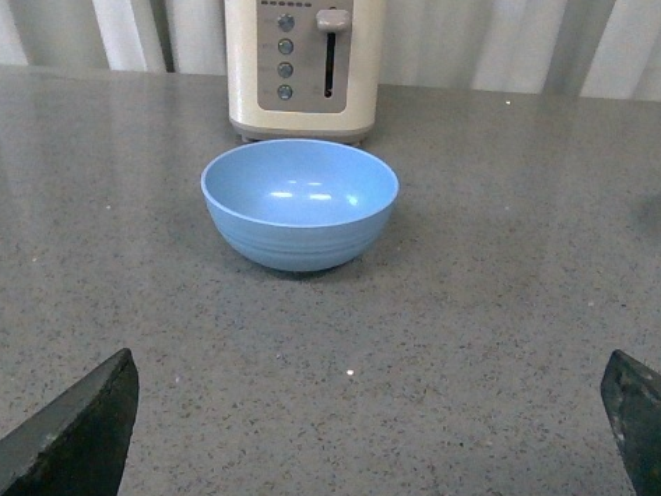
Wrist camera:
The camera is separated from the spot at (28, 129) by 58.7 cm.
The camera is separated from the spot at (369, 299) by 36.7 cm.
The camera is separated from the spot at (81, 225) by 42.4 cm.
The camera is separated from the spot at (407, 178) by 52.8 cm.
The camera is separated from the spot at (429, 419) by 28.4 cm.
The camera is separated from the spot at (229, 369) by 30.5 cm.
